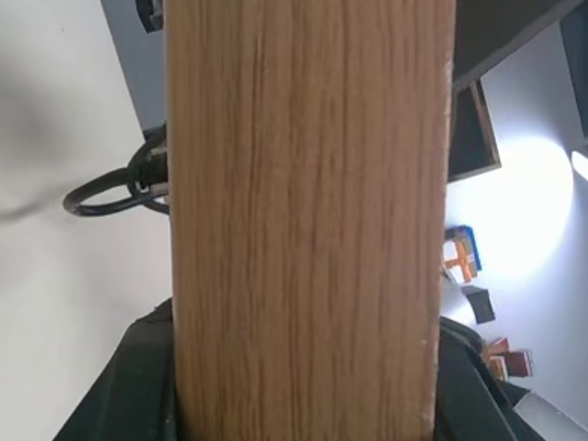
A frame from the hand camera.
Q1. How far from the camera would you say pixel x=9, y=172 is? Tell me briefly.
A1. The camera is 0.28 meters from pixel x=9, y=172.

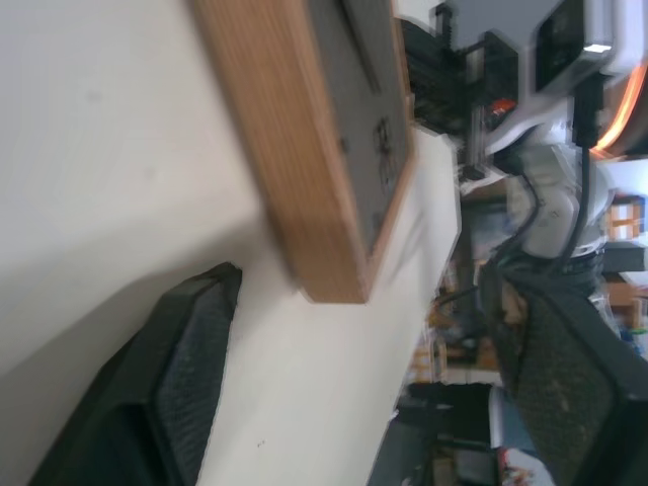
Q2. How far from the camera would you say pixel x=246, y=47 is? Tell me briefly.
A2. The camera is 0.09 meters from pixel x=246, y=47.

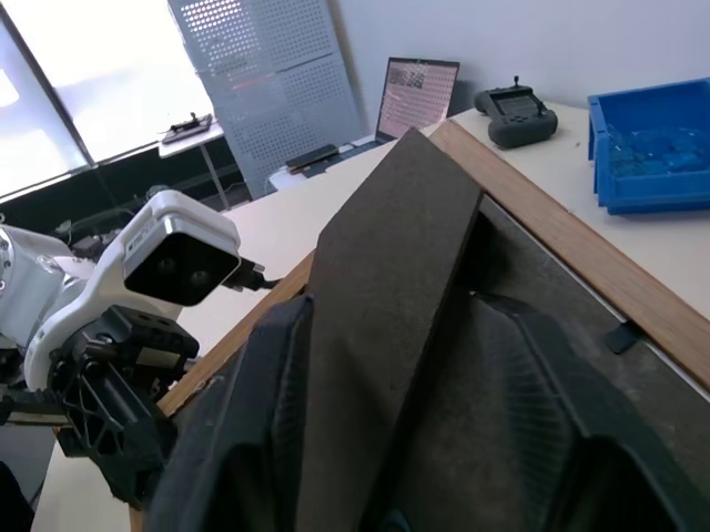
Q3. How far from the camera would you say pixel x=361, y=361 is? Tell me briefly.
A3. The camera is 0.11 meters from pixel x=361, y=361.

